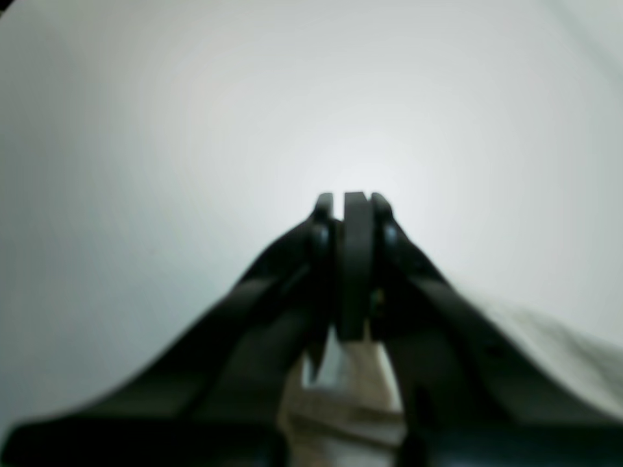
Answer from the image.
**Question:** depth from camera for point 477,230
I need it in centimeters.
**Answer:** 18.3 cm.

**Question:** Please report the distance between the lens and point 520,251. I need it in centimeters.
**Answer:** About 18.0 cm.

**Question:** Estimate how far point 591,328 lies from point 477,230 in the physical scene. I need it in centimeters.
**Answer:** That's roughly 7.6 cm.

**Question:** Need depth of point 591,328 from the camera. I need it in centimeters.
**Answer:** About 16.7 cm.

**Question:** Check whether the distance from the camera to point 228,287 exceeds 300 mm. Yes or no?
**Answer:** no

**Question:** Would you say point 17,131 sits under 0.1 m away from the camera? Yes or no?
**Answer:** no

